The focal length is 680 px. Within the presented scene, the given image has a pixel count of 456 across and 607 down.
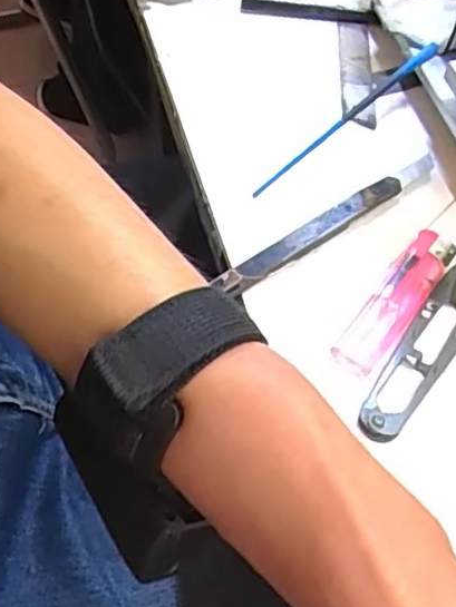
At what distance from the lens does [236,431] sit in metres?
0.18

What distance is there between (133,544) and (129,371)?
0.08 metres

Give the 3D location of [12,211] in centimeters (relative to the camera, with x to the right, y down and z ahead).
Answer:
(-6.8, -2.9, 21.5)

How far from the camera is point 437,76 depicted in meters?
0.37

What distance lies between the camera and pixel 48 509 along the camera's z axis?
0.37m

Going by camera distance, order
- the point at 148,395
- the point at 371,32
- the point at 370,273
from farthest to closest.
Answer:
the point at 371,32
the point at 370,273
the point at 148,395

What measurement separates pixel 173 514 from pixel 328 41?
1.020 ft

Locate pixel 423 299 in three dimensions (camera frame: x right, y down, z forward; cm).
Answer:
(8.6, -0.2, 30.5)

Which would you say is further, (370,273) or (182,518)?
(370,273)

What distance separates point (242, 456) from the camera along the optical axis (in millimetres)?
182

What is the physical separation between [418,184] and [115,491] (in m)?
0.21

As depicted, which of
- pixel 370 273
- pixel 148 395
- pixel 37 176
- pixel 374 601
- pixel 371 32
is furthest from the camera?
pixel 371 32

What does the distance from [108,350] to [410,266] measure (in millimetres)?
164

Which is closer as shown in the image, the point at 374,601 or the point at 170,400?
the point at 374,601

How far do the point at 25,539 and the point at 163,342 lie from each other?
224 millimetres

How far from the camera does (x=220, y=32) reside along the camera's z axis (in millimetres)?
442

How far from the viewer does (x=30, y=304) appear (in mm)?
220

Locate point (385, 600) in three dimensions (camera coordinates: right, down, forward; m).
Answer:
(0.036, 0.069, 0.162)

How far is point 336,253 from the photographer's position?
1.090 ft

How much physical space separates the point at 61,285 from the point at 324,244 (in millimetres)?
153

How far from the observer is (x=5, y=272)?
0.22 meters

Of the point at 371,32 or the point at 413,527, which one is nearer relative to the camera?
the point at 413,527

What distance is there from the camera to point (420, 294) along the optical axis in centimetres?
30.4
